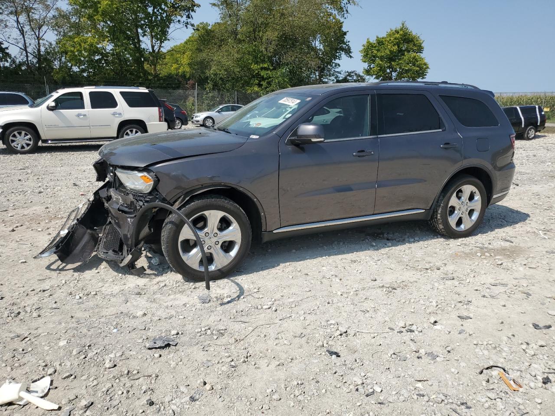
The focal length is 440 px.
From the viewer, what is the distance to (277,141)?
4.28 m

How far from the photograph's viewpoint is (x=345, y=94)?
185 inches

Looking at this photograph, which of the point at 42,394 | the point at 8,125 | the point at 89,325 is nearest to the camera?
the point at 42,394

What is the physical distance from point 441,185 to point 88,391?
4.21m

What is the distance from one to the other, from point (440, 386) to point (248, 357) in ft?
4.14

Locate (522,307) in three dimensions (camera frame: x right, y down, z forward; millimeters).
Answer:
(2137, 871, 3848)

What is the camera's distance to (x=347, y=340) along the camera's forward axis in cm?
328

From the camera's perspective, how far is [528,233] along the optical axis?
5.89 metres

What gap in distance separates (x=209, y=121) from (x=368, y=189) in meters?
21.9

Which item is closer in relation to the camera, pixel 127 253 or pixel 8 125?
pixel 127 253

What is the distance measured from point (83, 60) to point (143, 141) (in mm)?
29617

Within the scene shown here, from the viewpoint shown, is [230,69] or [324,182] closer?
[324,182]

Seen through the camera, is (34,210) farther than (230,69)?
No

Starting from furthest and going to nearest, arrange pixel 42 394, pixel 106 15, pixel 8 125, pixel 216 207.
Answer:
pixel 106 15 > pixel 8 125 > pixel 216 207 > pixel 42 394

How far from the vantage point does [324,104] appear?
456 cm

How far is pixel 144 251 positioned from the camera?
4.73m

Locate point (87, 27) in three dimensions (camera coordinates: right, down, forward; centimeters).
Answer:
(-1330, -1263, 3095)

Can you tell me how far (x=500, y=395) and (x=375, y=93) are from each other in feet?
10.6

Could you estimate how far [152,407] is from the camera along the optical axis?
2551 millimetres

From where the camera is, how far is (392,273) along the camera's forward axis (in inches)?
177

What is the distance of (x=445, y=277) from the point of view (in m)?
4.43

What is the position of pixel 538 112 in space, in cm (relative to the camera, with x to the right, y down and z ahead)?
(1143, -416, 1931)

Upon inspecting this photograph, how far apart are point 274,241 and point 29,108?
988cm
